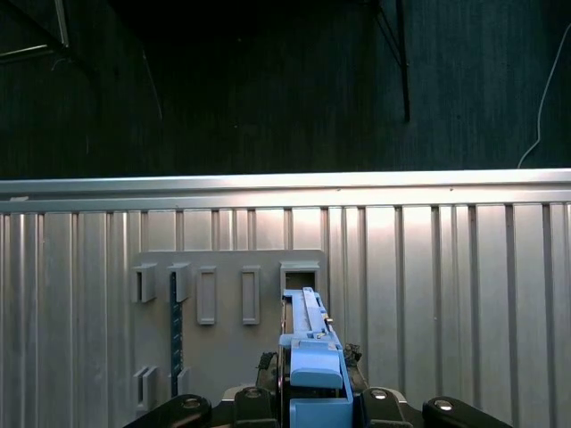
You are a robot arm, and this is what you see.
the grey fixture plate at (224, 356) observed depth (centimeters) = 37
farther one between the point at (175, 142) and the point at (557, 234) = point at (175, 142)
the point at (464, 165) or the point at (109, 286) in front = point at (109, 286)
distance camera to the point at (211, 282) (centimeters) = 37
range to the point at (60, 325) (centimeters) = 39
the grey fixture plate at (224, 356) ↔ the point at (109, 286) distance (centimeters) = 15
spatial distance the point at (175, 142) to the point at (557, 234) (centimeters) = 112
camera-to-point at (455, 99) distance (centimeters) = 117
